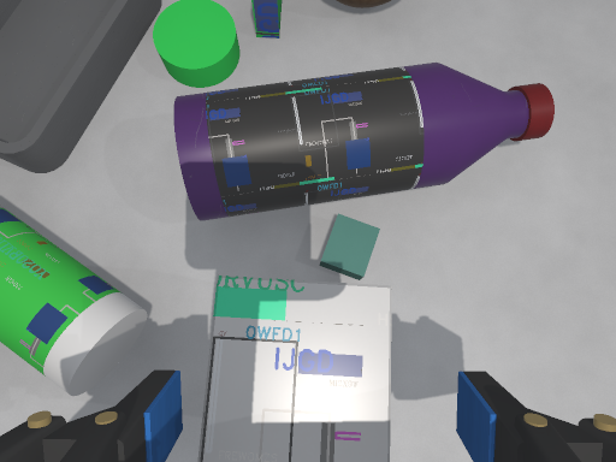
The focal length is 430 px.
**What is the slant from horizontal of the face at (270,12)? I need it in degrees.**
~90°

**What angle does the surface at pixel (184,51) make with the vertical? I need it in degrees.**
~90°

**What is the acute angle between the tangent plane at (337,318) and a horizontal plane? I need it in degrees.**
~0°

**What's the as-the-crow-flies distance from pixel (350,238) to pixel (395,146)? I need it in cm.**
~5.8 cm

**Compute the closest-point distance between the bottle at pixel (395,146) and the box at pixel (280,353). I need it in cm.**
~4.4 cm

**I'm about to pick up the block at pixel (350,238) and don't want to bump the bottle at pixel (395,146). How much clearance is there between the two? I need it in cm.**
~0.8 cm

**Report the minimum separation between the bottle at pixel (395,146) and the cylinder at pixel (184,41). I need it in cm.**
~3.2 cm

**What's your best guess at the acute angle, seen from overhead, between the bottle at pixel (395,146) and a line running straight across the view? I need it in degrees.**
~9°

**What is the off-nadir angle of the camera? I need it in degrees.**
~13°

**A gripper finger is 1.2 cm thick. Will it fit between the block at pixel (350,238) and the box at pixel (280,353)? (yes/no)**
Yes

